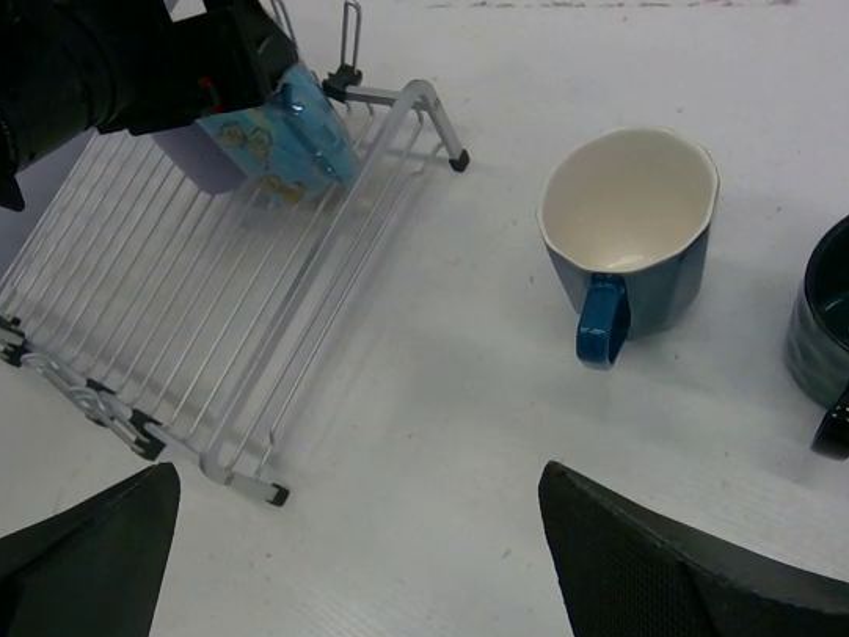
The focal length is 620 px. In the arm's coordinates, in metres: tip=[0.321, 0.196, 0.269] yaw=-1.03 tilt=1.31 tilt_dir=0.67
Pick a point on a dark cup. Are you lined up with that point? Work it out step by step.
Dark cup: pixel (816, 353)
Where the gripper would land if it went straight down: (543, 570)
Error right in the picture ≈ 0.146 m
Error up in the picture ≈ 0.085 m
Picture right, in the arm's axes = (cos(yaw), sin(yaw)) = (cos(-1.03), sin(-1.03)) = (0.515, -0.857)
Picture up, in the arm's axes = (-sin(yaw), cos(yaw)) = (0.857, 0.515)
Move = error right × picture right + error up × picture up = 0.146 × (0.515, -0.857) + 0.085 × (0.857, 0.515) = (0.148, -0.081) m
Target = tip + move = (0.321, 0.196) + (0.148, -0.081) = (0.469, 0.115) m
Distance to move = √(0.148² + (-0.081)²) = 0.169 m
Lined up (within 0.02 m)? 0.169 ≥ 0.02, so no
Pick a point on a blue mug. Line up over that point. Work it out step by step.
Blue mug: pixel (625, 212)
Where the gripper would land if it went straight down: (543, 570)
Error right in the picture ≈ 0.077 m
Error up in the picture ≈ 0.155 m
Picture right, in the arm's axes = (cos(yaw), sin(yaw)) = (cos(-1.03), sin(-1.03)) = (0.515, -0.857)
Picture up, in the arm's axes = (-sin(yaw), cos(yaw)) = (0.857, 0.515)
Move = error right × picture right + error up × picture up = 0.077 × (0.515, -0.857) + 0.155 × (0.857, 0.515) = (0.172, 0.014) m
Target = tip + move = (0.321, 0.196) + (0.172, 0.014) = (0.493, 0.210) m
Distance to move = √(0.172² + 0.014²) = 0.173 m
Lined up already (within 0.02 m)? 0.173 ≥ 0.02, so no
